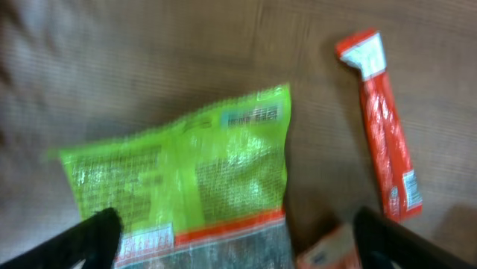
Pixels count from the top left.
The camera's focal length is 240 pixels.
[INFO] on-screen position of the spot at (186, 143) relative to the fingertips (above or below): above
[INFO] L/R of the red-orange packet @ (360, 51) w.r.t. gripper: right
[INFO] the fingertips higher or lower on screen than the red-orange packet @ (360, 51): lower
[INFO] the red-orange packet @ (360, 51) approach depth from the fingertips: 4.5 inches
